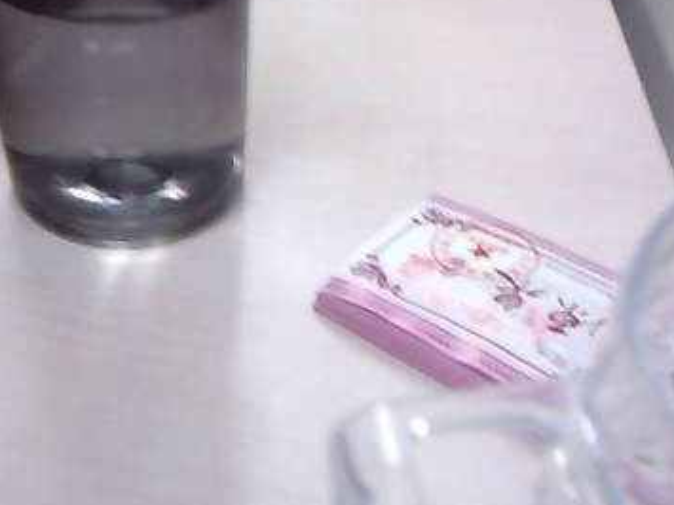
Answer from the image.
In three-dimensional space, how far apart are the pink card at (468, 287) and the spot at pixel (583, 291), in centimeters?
3.1

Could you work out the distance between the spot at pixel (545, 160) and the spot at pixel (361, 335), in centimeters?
10.7

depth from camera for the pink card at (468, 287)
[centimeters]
22.7

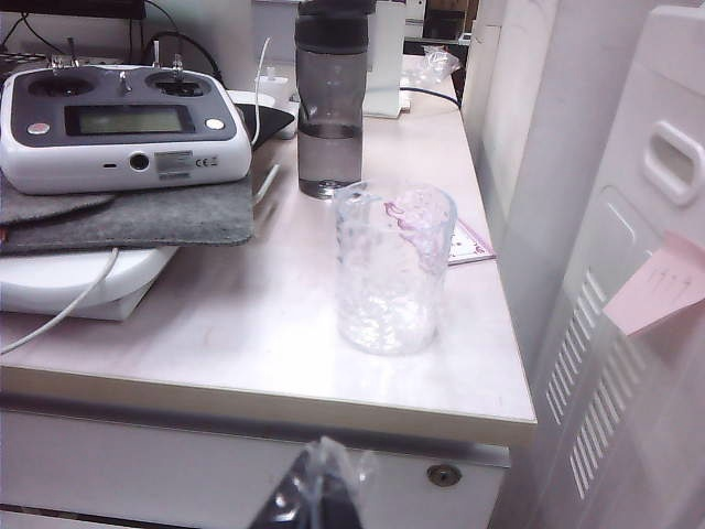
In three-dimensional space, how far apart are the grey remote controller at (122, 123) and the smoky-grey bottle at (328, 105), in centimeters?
19.7

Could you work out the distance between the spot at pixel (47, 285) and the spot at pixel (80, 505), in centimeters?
23.7

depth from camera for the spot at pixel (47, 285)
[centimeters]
29.1

